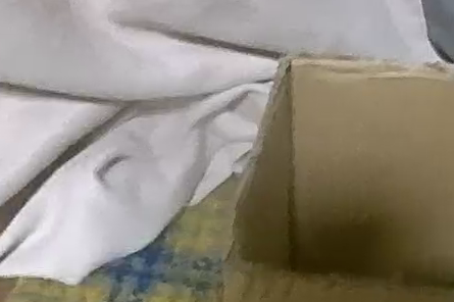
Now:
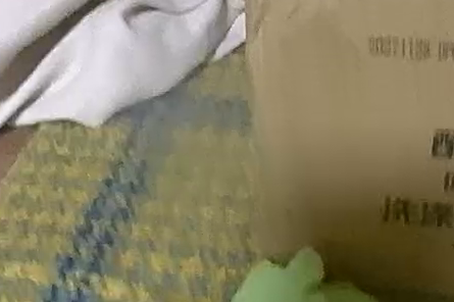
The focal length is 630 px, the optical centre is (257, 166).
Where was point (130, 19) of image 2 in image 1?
[104, 175]
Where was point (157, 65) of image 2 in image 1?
[134, 221]
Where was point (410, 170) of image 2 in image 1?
out of view
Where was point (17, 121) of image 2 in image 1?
out of view
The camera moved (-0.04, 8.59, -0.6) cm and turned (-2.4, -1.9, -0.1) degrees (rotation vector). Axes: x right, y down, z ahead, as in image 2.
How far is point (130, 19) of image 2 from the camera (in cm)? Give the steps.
In image 1: (104, 175)
Lens distortion: too large to triangulate
Depth by eye ≈ 40.7 cm
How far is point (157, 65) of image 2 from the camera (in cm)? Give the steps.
In image 1: (134, 221)
Lens distortion: small
Corrected for the turn = (134, 221) rotated by (2.4, 1.9, 0.1) degrees = (156, 194)
Shift in y = 194 - 65 = 129 px
Pixels from centre = 194 - 166 = 28 px
Depth = (focal length * move down - pixels from centre * move ahead) / shift = (630 * 8.59 - 28 * (-0.6)) / 129 = (5411.7 - (-16.8)) / 129 = 5428.5 / 129 = 42.1 cm
